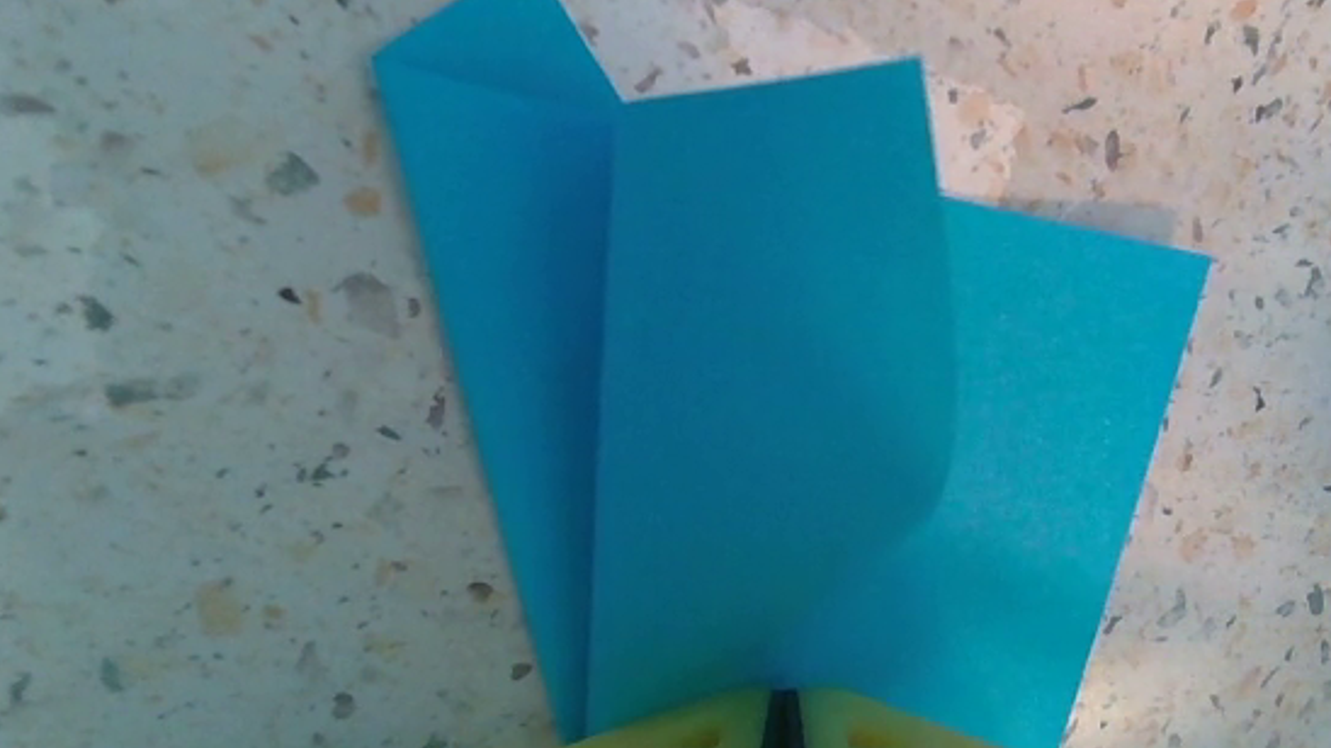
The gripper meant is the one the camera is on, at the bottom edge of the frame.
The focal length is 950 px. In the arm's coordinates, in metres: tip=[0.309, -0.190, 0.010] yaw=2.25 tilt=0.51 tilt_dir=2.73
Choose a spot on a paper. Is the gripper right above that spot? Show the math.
Paper: at (814, 416)
Spot straight below the gripper: (775, 723)
Error right in the image ≈ 0.001 m
Error up in the image ≈ 0.033 m
Image right, in the arm's axes = (cos(yaw), sin(yaw)) = (cos(2.25), sin(2.25)) = (-0.628, 0.778)
Image up, in the arm's axes = (-sin(yaw), cos(yaw)) = (-0.778, -0.628)
Move = error right × image right + error up × image up = 0.001 × (-0.628, 0.778) + 0.033 × (-0.778, -0.628) = (-0.026, -0.020) m
New position = tip + move = (0.309, -0.190) + (-0.026, -0.020) = (0.283, -0.210) m
Length of the move = √((-0.026)² + (-0.020)²) = 0.033 m
Lined up (within 0.02 m)? 0.033 ≥ 0.02, so no
